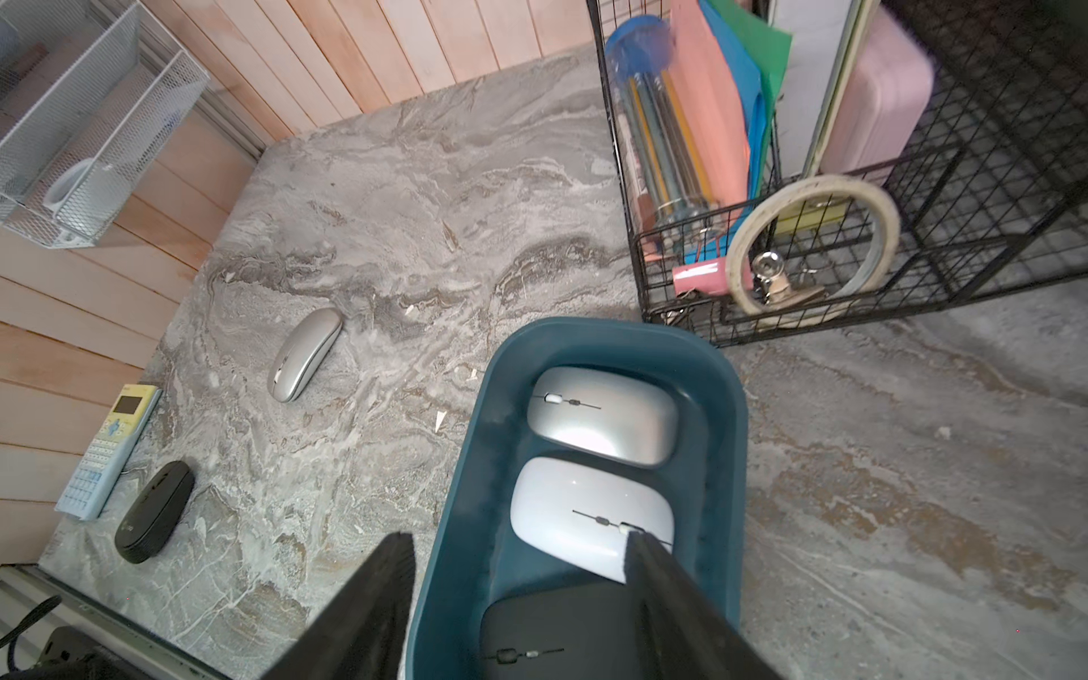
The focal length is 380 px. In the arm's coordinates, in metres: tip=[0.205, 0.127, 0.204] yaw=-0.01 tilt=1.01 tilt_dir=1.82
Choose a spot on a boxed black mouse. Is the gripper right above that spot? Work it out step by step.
Boxed black mouse: at (554, 642)
Going straight down, the gripper lands at: (627, 556)
Gap right in the image ≈ -0.048 m
Gap up in the image ≈ -0.042 m
Image right, in the arm's axes = (cos(yaw), sin(yaw)) = (cos(-0.01), sin(-0.01)) = (1.000, -0.010)
Image up, in the arm's axes = (-sin(yaw), cos(yaw)) = (0.010, 1.000)
Move = gap right * image right + gap up * image up = -0.048 * (1.000, -0.010) + (-0.042) * (0.010, 1.000) = (-0.048, -0.042) m
Goal = tip + move = (0.205, 0.127) + (-0.048, -0.042) = (0.157, 0.085) m
Distance to move = sqrt((-0.048)^2 + (-0.042)^2) = 0.064 m
Lined up (within 0.02 m)? 0.064 >= 0.02, so no
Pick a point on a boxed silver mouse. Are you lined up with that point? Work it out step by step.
Boxed silver mouse: at (603, 415)
Going straight down, the gripper lands at: (627, 556)
Gap right in the image ≈ -0.006 m
Gap up in the image ≈ 0.082 m
Image right, in the arm's axes = (cos(yaw), sin(yaw)) = (cos(-0.01), sin(-0.01)) = (1.000, -0.010)
Image up, in the arm's axes = (-sin(yaw), cos(yaw)) = (0.010, 1.000)
Move = gap right * image right + gap up * image up = -0.006 * (1.000, -0.010) + 0.082 * (0.010, 1.000) = (-0.005, 0.082) m
Goal = tip + move = (0.205, 0.127) + (-0.005, 0.082) = (0.200, 0.209) m
Distance to move = sqrt((-0.005)^2 + 0.082^2) = 0.082 m
Lined up (within 0.02 m)? 0.082 >= 0.02, so no
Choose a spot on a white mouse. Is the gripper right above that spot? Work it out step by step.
White mouse: at (589, 518)
Going straight down, the gripper lands at: (627, 556)
Gap right in the image ≈ -0.021 m
Gap up in the image ≈ 0.020 m
Image right, in the arm's axes = (cos(yaw), sin(yaw)) = (cos(-0.01), sin(-0.01)) = (1.000, -0.010)
Image up, in the arm's axes = (-sin(yaw), cos(yaw)) = (0.010, 1.000)
Move = gap right * image right + gap up * image up = -0.021 * (1.000, -0.010) + 0.020 * (0.010, 1.000) = (-0.021, 0.020) m
Goal = tip + move = (0.205, 0.127) + (-0.021, 0.020) = (0.184, 0.147) m
Distance to move = sqrt((-0.021)^2 + 0.020^2) = 0.029 m
Lined up (within 0.02 m)? 0.029 >= 0.02, so no
